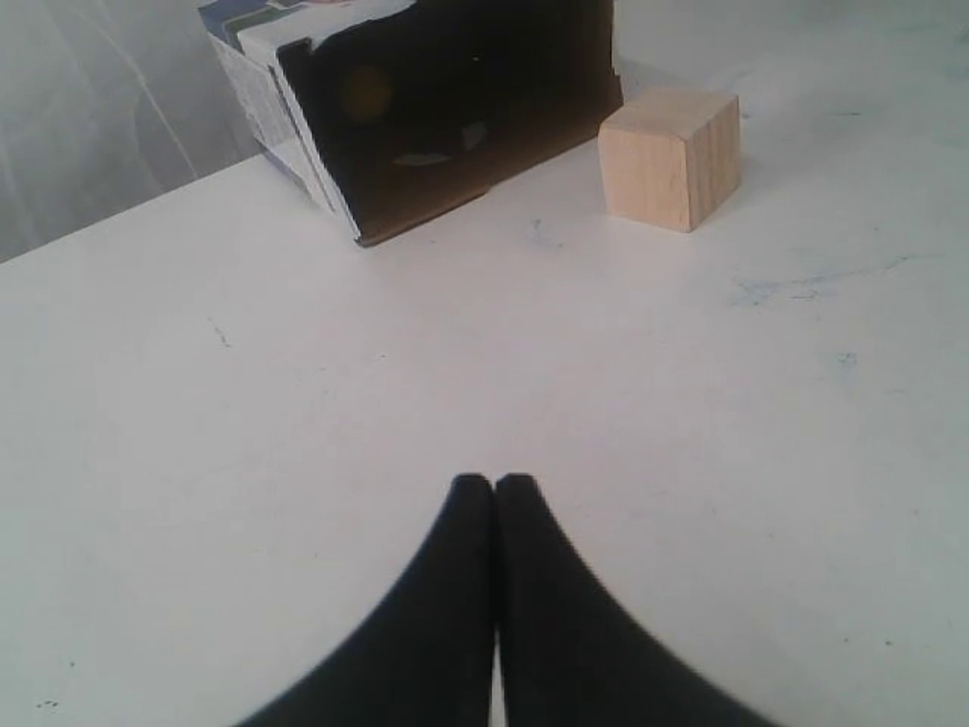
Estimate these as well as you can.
### The pale wooden cube located at (671, 143) vs the yellow tennis ball located at (368, 87): which one is larger in actual size?
the pale wooden cube

### To get to the yellow tennis ball located at (368, 87), must the pale wooden cube located at (671, 143) move right or left in the picture?
left

### Given that the cardboard box located at (398, 106) won't move, must the pale wooden cube located at (671, 143) go left or right to reach it?
left

